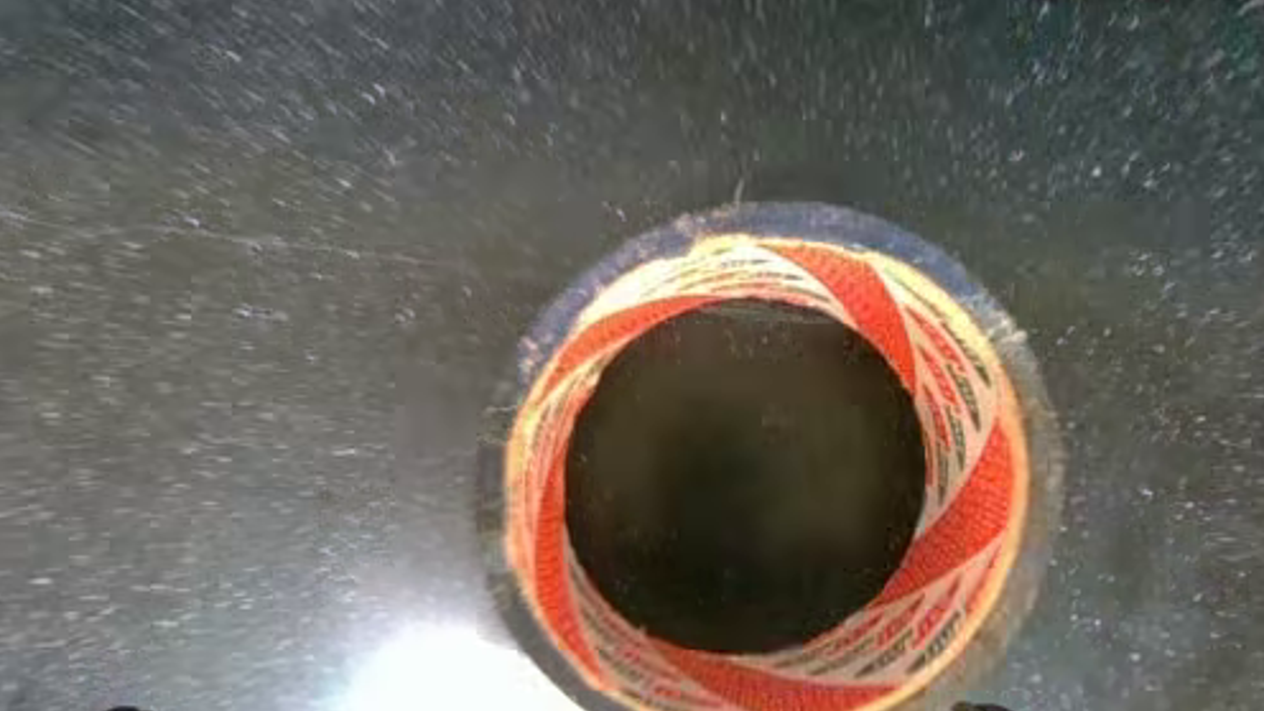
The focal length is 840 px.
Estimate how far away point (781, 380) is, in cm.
17.9
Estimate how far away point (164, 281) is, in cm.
20.7
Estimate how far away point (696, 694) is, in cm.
14.7
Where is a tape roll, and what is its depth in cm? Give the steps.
Pixel: (793, 707)
Edge pixels: (482, 542), (1054, 427)
Span in pixels = sqrt((1054 - 482)^2 + (542 - 427)^2) = 583 px
Real span ≈ 8.9 cm
Depth = focal length * real span / span in pixels = 840 * 8.9 / 583 = 12.8 cm
